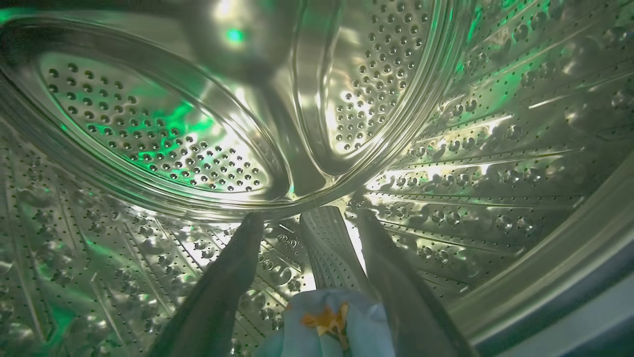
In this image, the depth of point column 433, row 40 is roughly 10.0 inches.
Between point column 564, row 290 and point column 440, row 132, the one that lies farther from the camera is point column 440, row 132.
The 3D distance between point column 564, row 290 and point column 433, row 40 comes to 9.8 inches.
